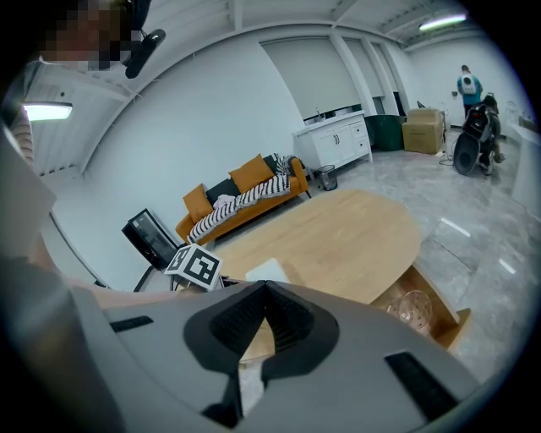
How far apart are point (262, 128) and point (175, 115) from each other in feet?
4.326

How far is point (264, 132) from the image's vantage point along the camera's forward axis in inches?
65.47

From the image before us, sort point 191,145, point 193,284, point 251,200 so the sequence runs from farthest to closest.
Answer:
point 191,145 → point 251,200 → point 193,284

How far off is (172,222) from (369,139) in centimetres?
403.8

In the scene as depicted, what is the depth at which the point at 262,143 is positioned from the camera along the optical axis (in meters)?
1.726

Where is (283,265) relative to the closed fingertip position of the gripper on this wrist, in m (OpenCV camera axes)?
(0.056, 0.090, 0.270)

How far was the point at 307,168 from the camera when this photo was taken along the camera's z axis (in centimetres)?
195.2

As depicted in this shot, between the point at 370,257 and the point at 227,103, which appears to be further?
the point at 227,103

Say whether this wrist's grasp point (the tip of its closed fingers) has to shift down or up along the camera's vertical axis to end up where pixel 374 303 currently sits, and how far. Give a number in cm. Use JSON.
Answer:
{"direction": "down", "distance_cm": 12.0}

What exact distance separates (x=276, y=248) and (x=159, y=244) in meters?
2.528

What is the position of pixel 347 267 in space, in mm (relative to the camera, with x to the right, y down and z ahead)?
(198, 121, 278)

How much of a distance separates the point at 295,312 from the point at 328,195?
1.959ft

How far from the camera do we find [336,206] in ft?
1.589

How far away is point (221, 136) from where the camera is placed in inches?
62.44

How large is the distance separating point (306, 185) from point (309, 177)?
2.567 ft

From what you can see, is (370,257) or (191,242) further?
(191,242)

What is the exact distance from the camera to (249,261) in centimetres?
46.0

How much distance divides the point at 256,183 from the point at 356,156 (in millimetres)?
1525

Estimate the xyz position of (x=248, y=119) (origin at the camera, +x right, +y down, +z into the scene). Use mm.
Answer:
(-264, -1426, 1551)

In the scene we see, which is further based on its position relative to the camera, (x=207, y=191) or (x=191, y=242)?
(x=207, y=191)

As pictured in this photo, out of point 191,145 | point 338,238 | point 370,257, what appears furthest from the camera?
point 191,145

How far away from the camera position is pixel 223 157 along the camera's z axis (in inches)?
67.73

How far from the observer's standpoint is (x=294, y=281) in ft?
1.043

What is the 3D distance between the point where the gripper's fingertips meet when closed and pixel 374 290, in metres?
0.269

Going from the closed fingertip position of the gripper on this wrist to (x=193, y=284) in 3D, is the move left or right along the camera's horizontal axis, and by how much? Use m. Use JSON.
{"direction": "left", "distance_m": 0.116}

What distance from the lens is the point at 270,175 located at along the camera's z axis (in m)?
1.717

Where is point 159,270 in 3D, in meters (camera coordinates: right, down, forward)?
(-2.285, 1.078, 2.124)
